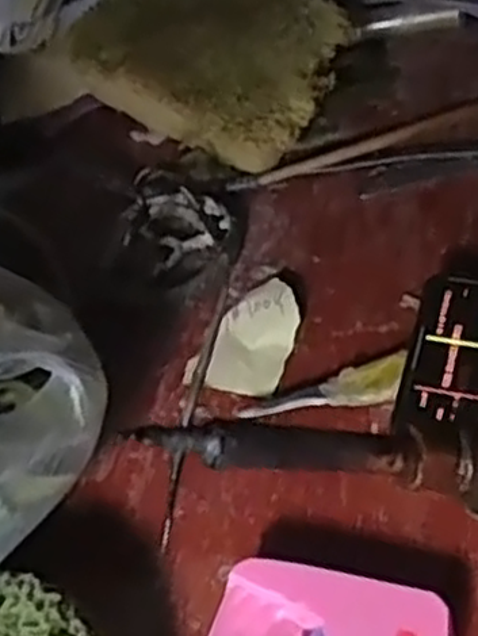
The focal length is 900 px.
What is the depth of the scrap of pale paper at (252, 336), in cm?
37.1
